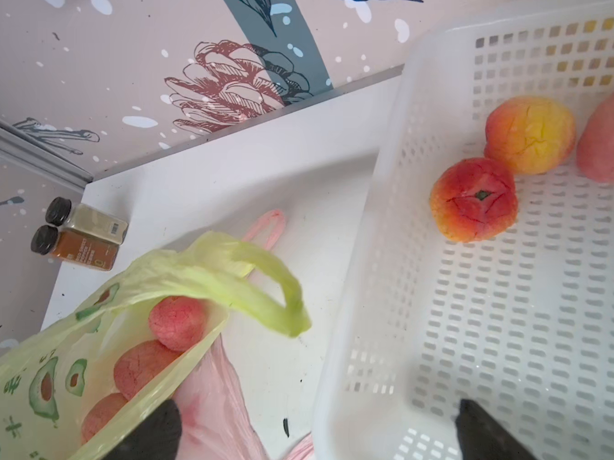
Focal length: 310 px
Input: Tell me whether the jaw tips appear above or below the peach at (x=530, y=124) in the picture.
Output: below
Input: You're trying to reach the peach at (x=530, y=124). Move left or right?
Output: right
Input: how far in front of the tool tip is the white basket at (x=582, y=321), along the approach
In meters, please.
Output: 0.127 meters
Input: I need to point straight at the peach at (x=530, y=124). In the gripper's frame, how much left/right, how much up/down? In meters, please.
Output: 0.169 meters right and 0.056 meters up
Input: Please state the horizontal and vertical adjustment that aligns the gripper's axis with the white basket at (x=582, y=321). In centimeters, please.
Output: 20.8 centimeters right and 7.2 centimeters down
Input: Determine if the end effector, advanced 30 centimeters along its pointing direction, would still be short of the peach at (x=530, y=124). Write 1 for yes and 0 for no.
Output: 0
